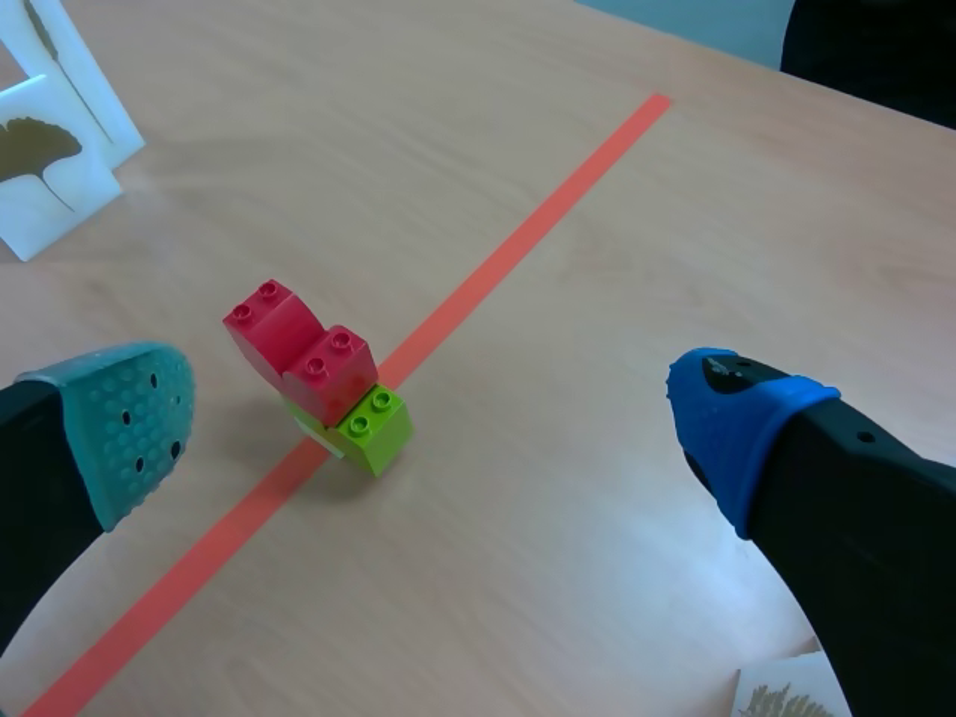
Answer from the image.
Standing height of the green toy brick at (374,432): 6 centimetres
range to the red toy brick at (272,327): 27 centimetres
